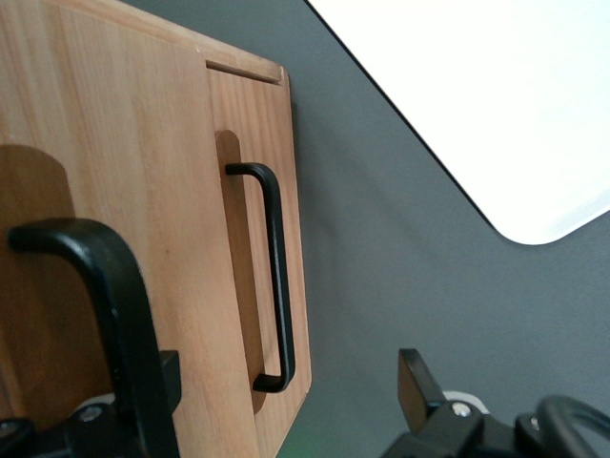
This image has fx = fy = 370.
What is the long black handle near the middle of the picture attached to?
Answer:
The black handle is attached to a light wooden front.
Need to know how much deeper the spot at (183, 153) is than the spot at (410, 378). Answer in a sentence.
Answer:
Compared with the spot at (410, 378), the spot at (183, 153) is farther from the lens by 64 millimeters.
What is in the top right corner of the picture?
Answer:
A white panel with a rounded corner
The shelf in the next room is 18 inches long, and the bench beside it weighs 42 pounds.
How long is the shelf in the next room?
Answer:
18 inches
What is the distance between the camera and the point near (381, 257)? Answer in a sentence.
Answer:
The depth at the point near (381, 257) is 360 millimeters.
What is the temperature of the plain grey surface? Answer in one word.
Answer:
Unknown
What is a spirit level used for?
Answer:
A spirit level is used to check whether a surface is level or upright.
